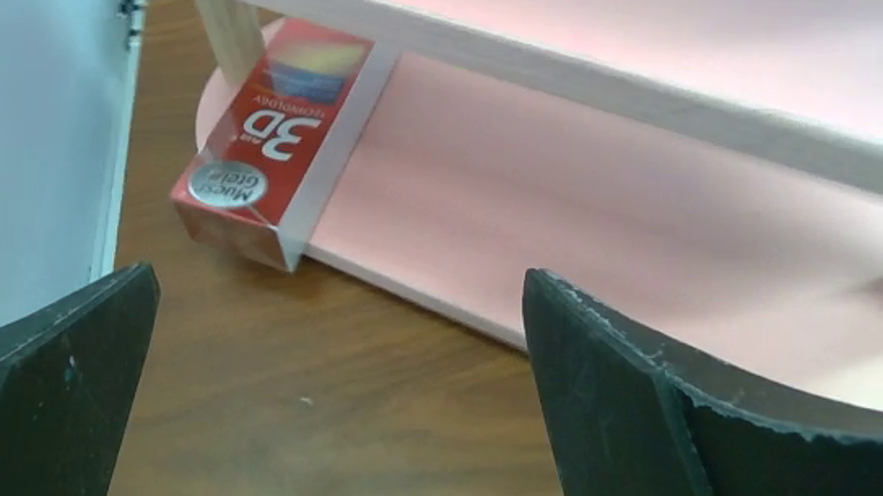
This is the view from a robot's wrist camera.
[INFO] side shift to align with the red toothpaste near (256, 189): Left: 4.4 cm.
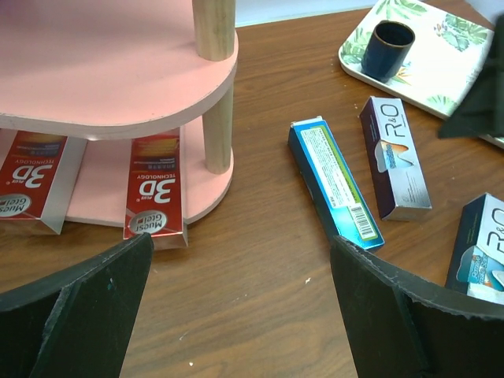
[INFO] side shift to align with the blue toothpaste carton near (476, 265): Right: 25.6 cm.
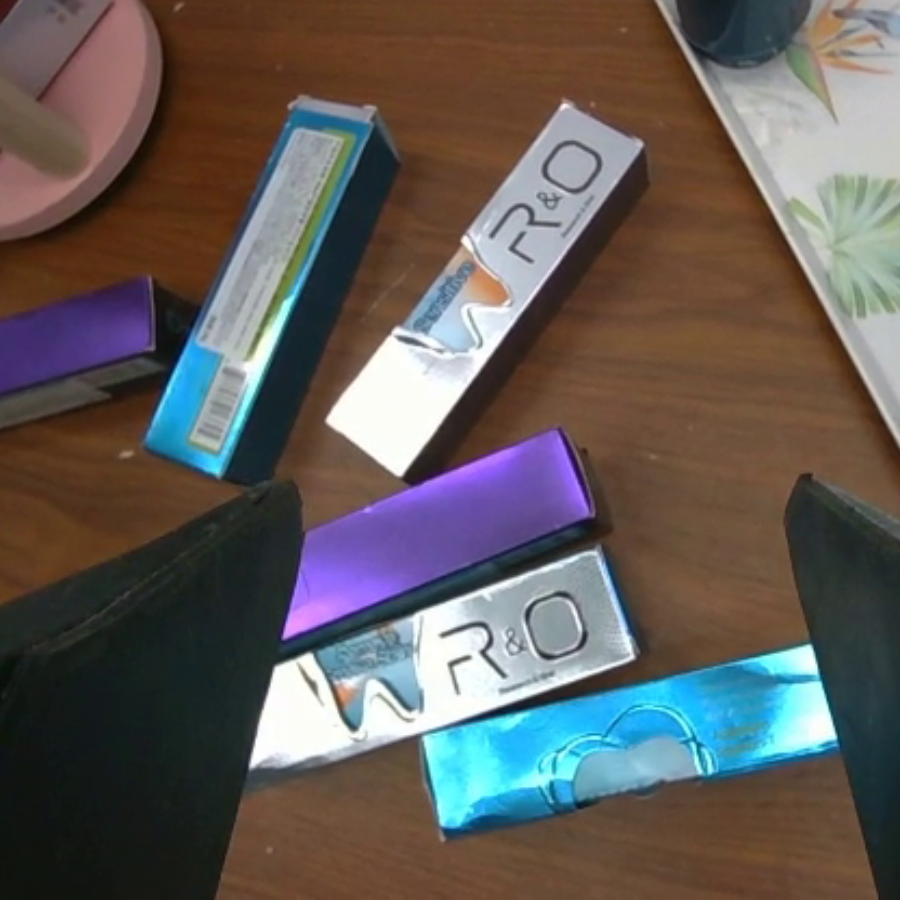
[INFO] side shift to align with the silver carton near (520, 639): Left: 1.0 cm.
